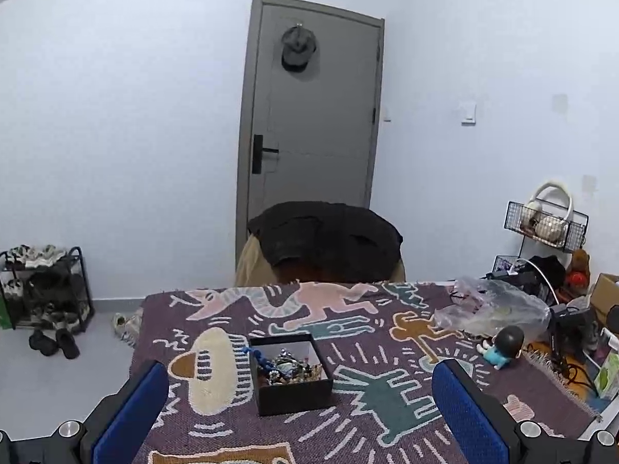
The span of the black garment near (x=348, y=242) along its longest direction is 485 mm.
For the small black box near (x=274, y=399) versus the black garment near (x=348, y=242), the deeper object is the black garment.
